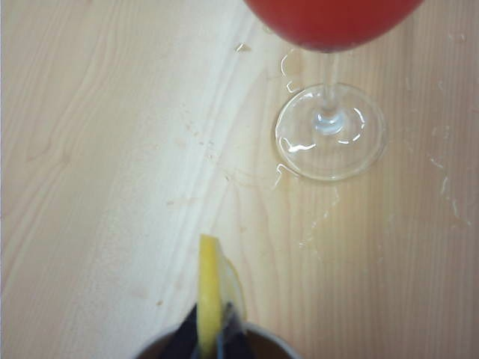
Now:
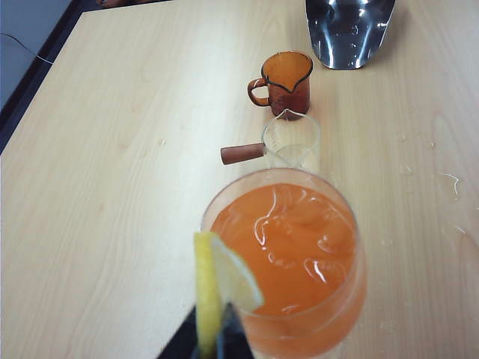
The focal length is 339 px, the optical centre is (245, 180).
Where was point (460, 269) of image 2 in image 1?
out of view
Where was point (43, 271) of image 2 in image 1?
[23, 68]
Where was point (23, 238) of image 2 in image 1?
[3, 35]
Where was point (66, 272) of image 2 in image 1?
[49, 68]
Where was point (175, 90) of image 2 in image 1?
out of view
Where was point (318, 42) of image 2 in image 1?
out of view
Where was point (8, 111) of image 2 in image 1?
out of view
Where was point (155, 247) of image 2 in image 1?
[152, 43]
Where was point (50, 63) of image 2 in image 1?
out of view
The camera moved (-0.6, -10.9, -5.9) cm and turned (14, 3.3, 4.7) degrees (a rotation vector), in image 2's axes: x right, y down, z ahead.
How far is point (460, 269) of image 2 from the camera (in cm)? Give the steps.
In image 1: out of view, so can't triangulate
Depth ≈ 30.1 cm
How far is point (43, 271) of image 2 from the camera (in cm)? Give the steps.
In image 1: (23, 68)
Lens distortion: small
Without the rotation = (23, 68) rotated by (-14, -3.3, -4.7) degrees = (-1, 171)
Parallax in y = 171 - 271 = -100 px
Pixels from centre = 171 - 180 = -9 px
Depth = (focal length · move down - pixels from centre · move ahead) / parallax = (339 · (-10.9) - (-9) · (-5.9)) / (-100) = (-3695.1 - 53.1) / (-100) = -3748.2 / (-100) = 37.5 cm
